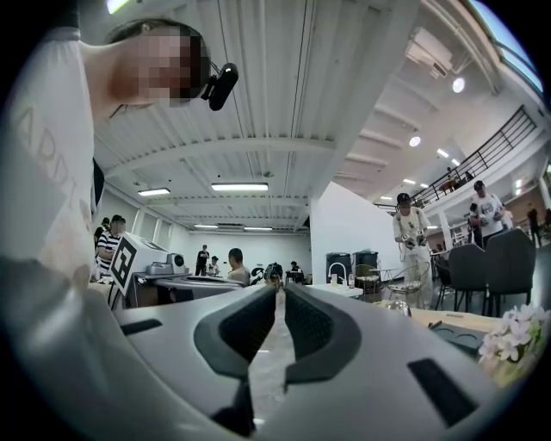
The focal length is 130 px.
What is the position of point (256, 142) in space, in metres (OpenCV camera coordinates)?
(-0.316, -1.161, 1.759)

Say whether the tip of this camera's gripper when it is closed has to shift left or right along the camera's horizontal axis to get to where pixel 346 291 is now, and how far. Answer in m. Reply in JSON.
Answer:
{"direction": "right", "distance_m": 0.799}

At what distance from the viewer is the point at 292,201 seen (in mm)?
3562

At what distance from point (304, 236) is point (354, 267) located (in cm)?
241.0

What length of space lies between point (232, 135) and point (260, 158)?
65.8 centimetres

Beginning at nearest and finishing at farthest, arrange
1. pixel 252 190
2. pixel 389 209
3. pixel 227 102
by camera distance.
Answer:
pixel 227 102 → pixel 252 190 → pixel 389 209

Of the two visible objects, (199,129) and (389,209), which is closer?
(199,129)

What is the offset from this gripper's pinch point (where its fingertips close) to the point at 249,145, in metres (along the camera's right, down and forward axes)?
(-0.412, -1.164, 1.660)

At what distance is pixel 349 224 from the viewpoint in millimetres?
3513

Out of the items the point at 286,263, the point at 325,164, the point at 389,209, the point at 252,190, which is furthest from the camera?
the point at 389,209

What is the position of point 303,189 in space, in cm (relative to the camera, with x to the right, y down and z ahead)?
(65.5, -78.4, 317.2)

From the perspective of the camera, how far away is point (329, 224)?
11.022ft

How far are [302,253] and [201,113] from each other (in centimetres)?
497.2

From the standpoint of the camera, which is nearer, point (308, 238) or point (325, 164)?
point (325, 164)

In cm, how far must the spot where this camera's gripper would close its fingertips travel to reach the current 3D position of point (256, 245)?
495.7

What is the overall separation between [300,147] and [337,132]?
1.985 ft

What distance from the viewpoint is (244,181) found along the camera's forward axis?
2.89 m

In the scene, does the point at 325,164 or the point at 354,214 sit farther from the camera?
the point at 354,214

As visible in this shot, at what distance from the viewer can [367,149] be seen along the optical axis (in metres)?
5.12

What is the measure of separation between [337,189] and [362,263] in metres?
2.39

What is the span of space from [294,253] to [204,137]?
4.52 m

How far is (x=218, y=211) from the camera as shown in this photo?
4309mm

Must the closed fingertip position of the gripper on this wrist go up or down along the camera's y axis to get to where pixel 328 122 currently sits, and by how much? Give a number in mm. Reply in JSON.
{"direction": "up", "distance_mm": 1426}

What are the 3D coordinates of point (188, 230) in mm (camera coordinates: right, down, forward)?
(-3542, 405, 4628)

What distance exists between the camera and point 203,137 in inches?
67.07

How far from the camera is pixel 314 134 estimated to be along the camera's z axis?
172.5cm

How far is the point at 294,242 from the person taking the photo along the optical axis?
5.08 meters
